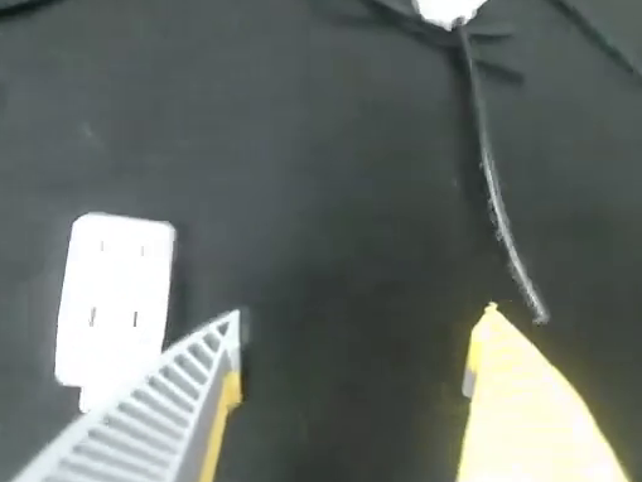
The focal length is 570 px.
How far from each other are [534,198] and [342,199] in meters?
0.089

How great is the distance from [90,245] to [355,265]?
96mm

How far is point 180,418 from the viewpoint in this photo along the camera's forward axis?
9.5 centimetres

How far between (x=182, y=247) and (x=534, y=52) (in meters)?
0.186

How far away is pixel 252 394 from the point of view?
0.640 ft

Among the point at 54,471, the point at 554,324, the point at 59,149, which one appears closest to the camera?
the point at 54,471

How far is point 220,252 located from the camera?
20.1 cm

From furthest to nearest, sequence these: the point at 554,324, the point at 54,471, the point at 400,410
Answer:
the point at 554,324 > the point at 400,410 > the point at 54,471

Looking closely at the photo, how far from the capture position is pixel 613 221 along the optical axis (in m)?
0.267

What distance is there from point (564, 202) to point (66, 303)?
0.679 feet

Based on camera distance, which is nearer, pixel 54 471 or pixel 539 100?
pixel 54 471

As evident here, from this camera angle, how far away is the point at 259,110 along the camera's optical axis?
0.217 metres

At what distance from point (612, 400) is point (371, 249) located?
0.397 ft

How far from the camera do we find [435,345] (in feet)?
0.734

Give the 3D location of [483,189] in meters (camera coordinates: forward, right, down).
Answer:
(0.246, 0.068, -0.021)

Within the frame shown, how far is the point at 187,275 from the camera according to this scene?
7.68 inches

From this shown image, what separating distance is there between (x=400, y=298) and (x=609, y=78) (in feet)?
0.517

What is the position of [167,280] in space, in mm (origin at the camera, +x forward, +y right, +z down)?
(176, -48, 12)

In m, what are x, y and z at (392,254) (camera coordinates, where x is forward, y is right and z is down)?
(0.225, 0.028, 0.005)

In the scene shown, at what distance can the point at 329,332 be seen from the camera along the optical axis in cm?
20.9

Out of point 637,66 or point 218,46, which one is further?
point 637,66

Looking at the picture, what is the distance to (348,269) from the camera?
8.55 inches

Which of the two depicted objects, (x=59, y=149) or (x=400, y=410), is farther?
(x=400, y=410)
